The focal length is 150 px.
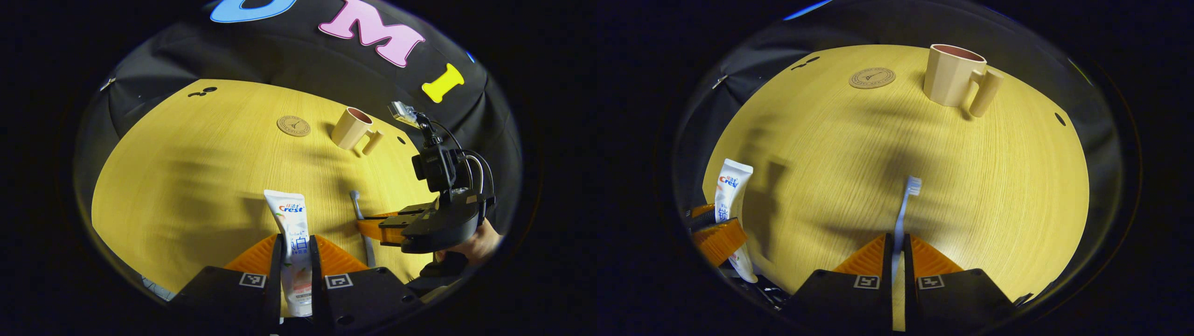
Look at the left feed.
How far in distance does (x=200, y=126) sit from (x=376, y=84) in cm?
63.8

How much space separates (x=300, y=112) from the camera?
42.2cm

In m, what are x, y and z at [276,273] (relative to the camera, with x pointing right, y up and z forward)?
(-0.013, -0.069, 0.068)

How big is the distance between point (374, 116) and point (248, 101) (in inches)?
23.01

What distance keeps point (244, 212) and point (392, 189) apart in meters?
0.342

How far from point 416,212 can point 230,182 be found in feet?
0.934

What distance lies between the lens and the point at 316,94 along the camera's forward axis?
567 millimetres

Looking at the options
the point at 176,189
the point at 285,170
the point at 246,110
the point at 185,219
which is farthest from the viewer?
the point at 246,110

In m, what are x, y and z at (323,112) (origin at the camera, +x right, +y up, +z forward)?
(0.083, 0.223, 0.468)

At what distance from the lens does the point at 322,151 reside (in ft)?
1.086

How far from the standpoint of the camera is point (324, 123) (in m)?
0.424

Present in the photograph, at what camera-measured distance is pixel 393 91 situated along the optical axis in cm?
46.4

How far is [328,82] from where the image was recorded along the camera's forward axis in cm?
49.5

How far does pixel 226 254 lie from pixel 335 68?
0.657 meters

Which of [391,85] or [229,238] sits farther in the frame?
[391,85]

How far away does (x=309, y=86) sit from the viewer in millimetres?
530

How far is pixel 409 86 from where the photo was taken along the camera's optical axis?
41.1cm

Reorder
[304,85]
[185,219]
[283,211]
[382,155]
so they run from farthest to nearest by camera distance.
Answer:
[304,85] > [382,155] > [185,219] > [283,211]

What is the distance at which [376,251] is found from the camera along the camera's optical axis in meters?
0.206

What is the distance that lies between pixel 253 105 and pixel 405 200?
0.518 m

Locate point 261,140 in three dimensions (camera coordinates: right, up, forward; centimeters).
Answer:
(-7.6, 7.0, 29.6)

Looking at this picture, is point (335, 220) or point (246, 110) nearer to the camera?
point (335, 220)

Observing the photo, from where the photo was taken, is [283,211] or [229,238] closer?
[283,211]
